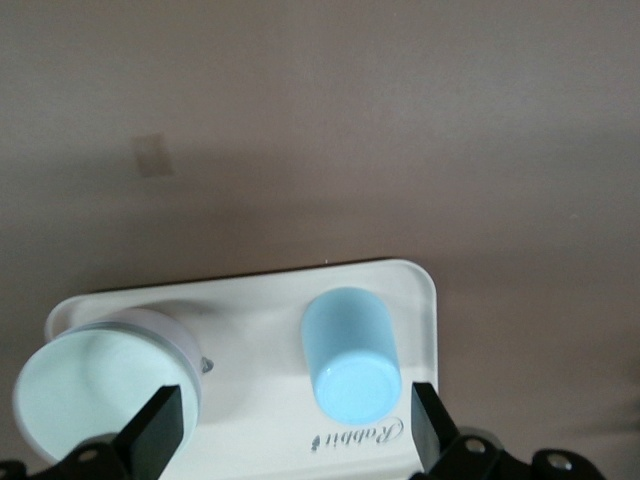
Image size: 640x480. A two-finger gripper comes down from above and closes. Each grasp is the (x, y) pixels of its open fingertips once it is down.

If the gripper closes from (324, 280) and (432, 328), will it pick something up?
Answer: No

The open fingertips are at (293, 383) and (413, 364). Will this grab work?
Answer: Yes

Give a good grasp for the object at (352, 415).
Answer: [[294, 368], [409, 343]]

